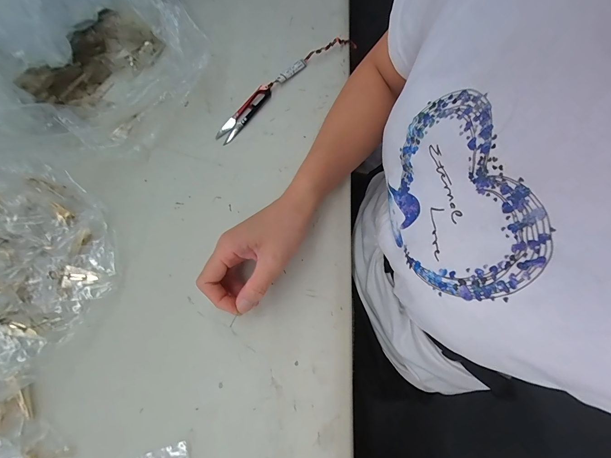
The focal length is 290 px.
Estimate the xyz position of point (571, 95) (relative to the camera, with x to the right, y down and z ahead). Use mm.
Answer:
(131, -66, 143)

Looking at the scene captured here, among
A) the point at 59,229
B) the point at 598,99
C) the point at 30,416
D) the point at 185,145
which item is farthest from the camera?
the point at 185,145

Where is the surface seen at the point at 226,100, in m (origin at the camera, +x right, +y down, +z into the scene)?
(-0.114, -0.185, 0.427)

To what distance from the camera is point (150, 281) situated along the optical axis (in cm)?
33.2

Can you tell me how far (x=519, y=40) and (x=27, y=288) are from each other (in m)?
0.468

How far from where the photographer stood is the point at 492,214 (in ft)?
0.592

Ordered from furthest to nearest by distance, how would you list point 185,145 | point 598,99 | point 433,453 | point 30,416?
1. point 433,453
2. point 185,145
3. point 30,416
4. point 598,99

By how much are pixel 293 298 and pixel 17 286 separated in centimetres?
28.4

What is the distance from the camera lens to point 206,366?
0.997 ft

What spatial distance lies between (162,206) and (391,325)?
12.77 inches

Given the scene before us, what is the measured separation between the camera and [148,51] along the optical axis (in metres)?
0.442

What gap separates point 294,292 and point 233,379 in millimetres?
108

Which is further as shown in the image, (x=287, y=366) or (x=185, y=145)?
(x=185, y=145)

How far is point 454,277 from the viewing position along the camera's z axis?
193mm

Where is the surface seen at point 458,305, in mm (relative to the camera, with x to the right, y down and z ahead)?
(101, 51, 192)

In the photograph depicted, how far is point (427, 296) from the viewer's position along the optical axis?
217 millimetres

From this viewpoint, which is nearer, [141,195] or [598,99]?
[598,99]

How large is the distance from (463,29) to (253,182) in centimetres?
25.8

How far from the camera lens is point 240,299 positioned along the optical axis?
0.281 m

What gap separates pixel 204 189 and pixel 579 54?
1.146ft

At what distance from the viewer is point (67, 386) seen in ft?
0.970

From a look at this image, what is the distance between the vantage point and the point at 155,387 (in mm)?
298
